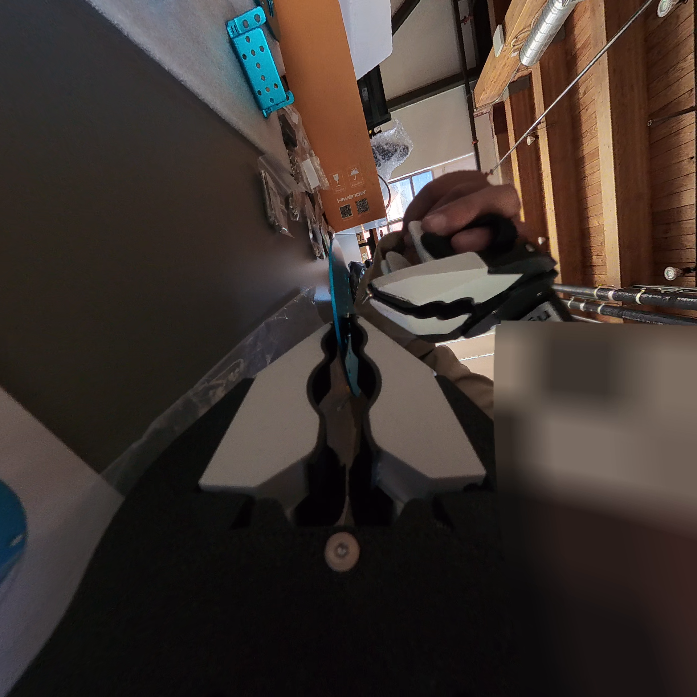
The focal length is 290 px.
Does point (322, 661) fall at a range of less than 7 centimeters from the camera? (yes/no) Yes
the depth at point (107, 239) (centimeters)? I'd estimate 9.3 centimeters.
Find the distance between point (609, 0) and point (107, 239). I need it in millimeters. Straight line: 4709 millimeters.
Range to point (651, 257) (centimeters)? I'd estimate 310.1 centimeters.
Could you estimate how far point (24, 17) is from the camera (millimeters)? 82 millimeters, roughly.
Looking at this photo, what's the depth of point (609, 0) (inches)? 104.3 inches, roughly.
